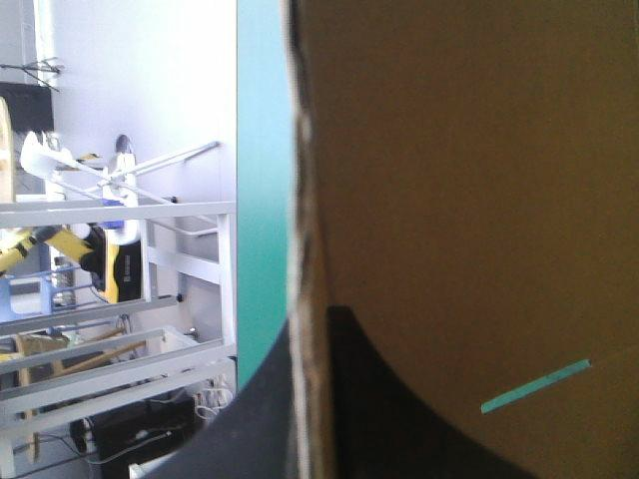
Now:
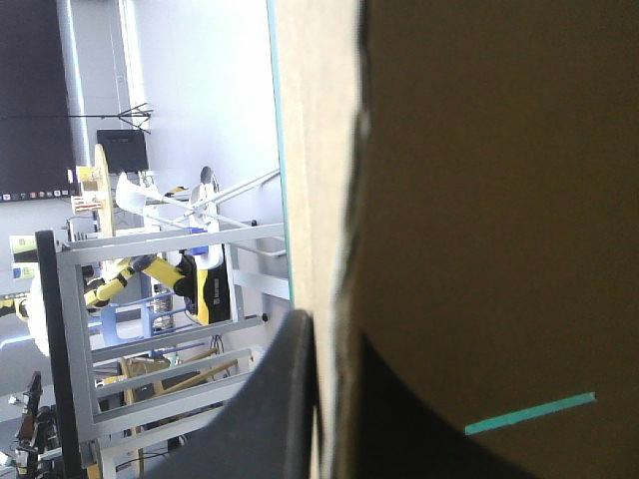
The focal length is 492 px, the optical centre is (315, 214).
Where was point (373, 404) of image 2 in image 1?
on the gripper
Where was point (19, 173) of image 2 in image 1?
out of view
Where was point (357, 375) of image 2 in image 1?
on the gripper
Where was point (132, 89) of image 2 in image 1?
[40, 40]
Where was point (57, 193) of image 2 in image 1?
out of view
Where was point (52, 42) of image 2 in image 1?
out of view
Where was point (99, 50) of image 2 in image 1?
out of view
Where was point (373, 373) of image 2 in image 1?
on the gripper
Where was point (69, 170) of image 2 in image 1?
out of view
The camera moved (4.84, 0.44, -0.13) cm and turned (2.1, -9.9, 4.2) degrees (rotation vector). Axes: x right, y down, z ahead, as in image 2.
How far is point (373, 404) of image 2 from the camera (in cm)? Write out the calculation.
Match in image 1: it moves with the camera, so can't triangulate
Estimated depth: about 7.6 cm
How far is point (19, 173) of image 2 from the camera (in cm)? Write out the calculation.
Match in image 1: out of view, so can't triangulate
Estimated depth: about 402.9 cm
